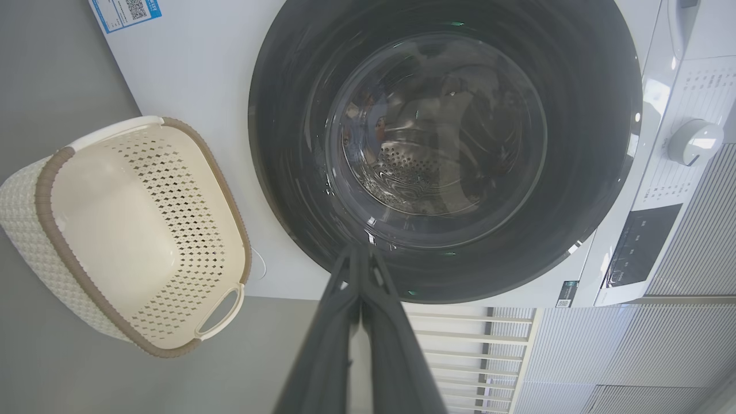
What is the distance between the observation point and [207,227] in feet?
1.582

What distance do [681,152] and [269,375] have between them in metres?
0.943

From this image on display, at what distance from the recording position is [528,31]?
0.915 feet

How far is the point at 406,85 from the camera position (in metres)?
0.361

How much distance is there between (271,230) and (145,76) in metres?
0.296

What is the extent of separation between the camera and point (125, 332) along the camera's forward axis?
0.297 meters

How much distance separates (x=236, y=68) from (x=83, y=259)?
12.96 inches

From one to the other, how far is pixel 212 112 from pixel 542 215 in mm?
477

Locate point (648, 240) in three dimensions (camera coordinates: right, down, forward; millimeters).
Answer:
(405, 57, 389)

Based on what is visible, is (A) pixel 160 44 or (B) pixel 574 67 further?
(A) pixel 160 44

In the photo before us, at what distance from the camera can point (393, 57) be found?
345mm

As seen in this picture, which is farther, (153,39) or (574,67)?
(153,39)

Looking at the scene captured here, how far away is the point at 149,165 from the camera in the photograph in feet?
1.403

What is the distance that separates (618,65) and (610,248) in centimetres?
26.7

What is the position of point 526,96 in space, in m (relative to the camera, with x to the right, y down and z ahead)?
(0.193, -0.125, 0.334)

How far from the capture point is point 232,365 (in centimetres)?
62.4

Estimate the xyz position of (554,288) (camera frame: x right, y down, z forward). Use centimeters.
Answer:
(30.0, 14.1, 44.5)

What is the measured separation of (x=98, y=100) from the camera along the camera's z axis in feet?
1.275

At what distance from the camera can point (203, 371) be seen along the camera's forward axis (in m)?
0.542

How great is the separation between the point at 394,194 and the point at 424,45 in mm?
205

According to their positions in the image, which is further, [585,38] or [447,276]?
[447,276]
